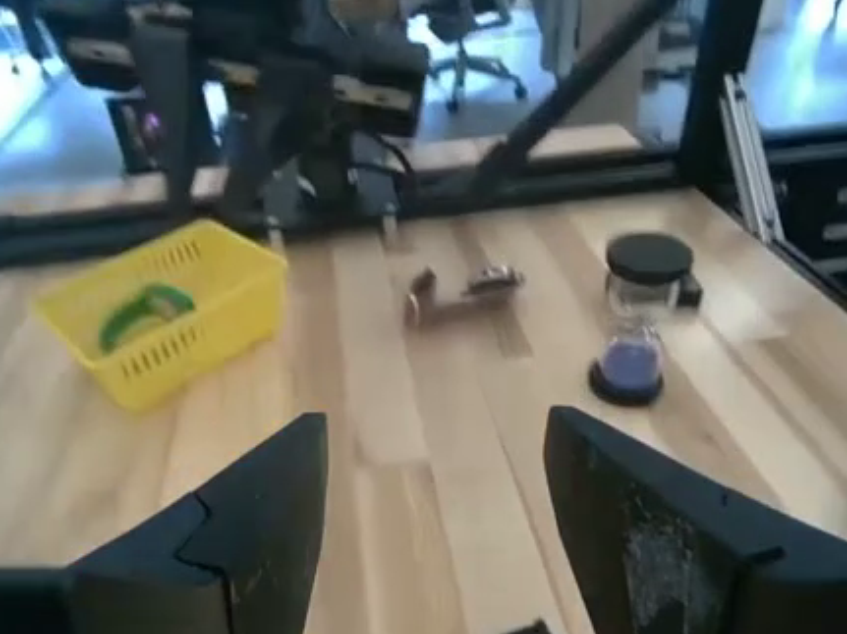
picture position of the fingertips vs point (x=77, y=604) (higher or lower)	Higher
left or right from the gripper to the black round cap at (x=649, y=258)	Right
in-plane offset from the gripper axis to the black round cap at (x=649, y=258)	0.134 m right / 0.030 m down
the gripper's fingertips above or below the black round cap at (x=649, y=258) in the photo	Below
